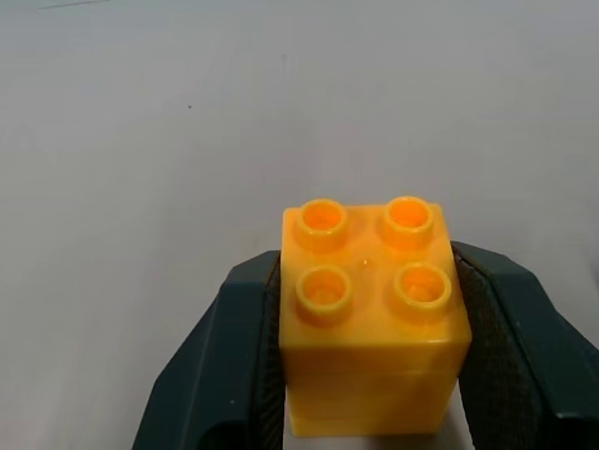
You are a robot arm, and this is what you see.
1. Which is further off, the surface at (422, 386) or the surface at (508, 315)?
the surface at (422, 386)
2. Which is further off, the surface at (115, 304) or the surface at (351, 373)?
the surface at (115, 304)
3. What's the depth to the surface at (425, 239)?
~3.5 inches
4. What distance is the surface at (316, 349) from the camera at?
~3.1 inches
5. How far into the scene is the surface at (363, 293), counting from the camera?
~3.3 inches
